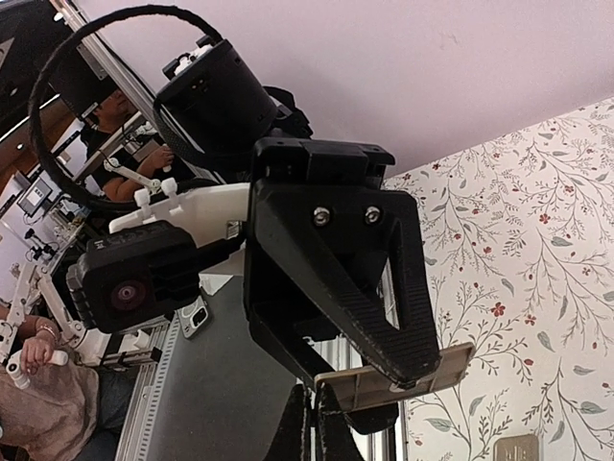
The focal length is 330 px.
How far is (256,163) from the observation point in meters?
0.135

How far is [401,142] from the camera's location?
64.5 cm

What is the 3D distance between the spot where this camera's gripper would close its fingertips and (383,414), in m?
0.031

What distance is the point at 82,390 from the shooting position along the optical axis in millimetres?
694

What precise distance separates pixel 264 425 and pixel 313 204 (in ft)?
1.400

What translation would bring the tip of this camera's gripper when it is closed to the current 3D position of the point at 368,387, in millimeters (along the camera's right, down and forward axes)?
(18, -1, 3)

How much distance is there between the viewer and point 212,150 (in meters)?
0.191

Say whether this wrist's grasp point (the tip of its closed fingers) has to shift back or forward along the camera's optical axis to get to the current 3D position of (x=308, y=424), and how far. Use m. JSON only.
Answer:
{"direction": "back", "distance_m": 0.021}

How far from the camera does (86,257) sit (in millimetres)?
100

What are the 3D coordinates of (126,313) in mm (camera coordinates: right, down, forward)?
(-74, 34, 115)

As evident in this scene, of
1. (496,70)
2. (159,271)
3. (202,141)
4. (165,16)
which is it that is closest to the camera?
(159,271)

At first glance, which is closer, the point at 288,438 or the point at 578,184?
the point at 288,438

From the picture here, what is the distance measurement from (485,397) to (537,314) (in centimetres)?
11.9

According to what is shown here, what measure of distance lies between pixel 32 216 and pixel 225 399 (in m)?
3.403

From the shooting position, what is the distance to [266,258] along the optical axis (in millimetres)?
141

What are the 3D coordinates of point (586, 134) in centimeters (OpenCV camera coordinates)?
(50.9, -17.0, 43.1)

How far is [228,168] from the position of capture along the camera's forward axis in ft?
0.648

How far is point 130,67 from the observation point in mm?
544

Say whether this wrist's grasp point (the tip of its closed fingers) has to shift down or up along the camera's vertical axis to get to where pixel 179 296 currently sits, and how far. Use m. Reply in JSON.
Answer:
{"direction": "up", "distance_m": 0.023}

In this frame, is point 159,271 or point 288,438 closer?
point 288,438

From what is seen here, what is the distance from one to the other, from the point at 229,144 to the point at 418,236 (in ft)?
0.402

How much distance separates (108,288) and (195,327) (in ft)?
1.938

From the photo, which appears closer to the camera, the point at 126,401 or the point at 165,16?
the point at 165,16

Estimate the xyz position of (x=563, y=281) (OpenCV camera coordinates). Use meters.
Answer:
(0.325, 0.068, 0.325)

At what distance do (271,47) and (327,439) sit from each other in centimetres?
60.6

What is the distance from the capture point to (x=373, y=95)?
58.4cm

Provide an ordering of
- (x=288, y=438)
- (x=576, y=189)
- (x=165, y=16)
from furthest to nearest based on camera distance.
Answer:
(x=165, y=16)
(x=576, y=189)
(x=288, y=438)
